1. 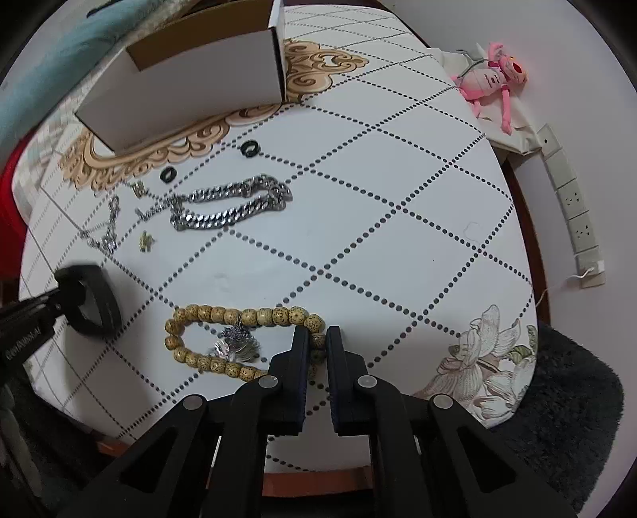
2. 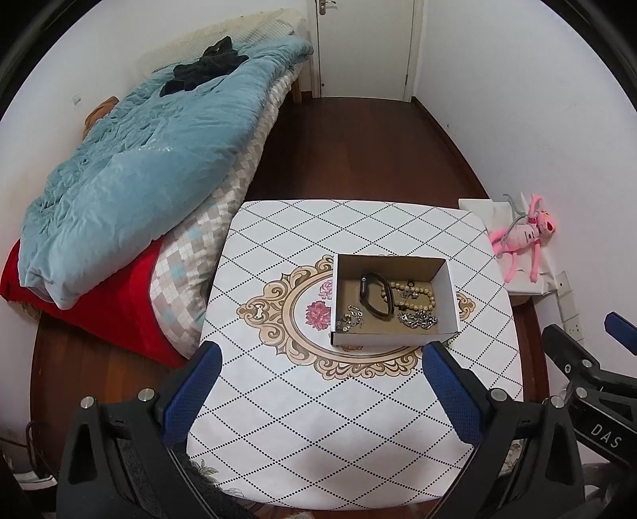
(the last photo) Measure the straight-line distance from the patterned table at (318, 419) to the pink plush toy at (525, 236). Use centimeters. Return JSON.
{"estimate_cm": 88.4}

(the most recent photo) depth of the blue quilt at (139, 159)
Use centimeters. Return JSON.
{"estimate_cm": 36.0}

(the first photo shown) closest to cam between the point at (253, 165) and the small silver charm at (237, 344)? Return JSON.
{"estimate": "small silver charm at (237, 344)"}

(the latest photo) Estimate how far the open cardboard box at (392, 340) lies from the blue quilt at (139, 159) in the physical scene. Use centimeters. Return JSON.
{"estimate_cm": 56.6}

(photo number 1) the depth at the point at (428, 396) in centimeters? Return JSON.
{"estimate_cm": 11.9}

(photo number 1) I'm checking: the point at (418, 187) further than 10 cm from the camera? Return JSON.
{"estimate": true}

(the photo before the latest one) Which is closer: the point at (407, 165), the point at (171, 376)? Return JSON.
{"estimate": "point at (171, 376)"}

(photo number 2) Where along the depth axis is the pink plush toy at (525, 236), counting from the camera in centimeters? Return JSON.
{"estimate_cm": 64.2}

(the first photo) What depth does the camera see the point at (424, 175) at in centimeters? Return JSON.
{"estimate_cm": 14.6}

